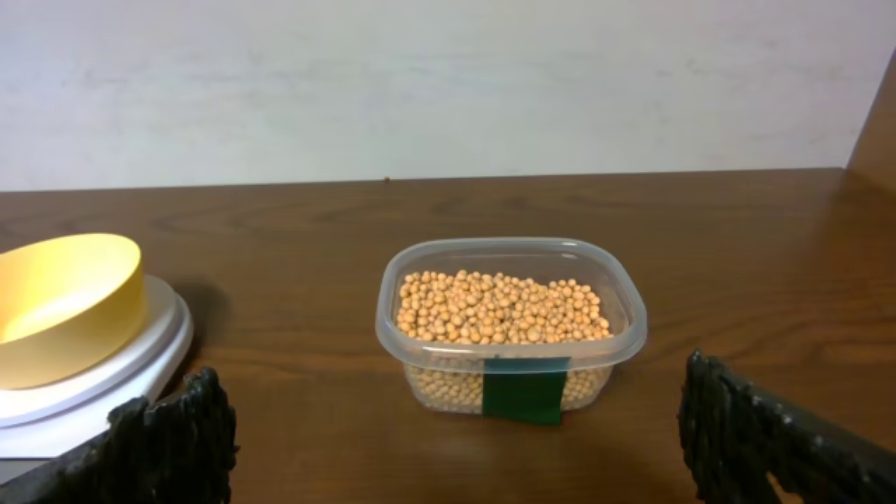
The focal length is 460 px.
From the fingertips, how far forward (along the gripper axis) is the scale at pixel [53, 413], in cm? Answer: 13.1
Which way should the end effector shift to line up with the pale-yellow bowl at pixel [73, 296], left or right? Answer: left
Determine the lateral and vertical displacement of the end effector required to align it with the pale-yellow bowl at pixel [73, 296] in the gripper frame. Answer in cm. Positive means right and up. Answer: (-27.3, -9.7)
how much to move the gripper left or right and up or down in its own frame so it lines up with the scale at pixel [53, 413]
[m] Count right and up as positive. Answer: (-0.235, -0.131)
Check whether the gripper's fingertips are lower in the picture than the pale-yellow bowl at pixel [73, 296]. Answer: yes
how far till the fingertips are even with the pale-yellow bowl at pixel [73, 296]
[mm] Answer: 212
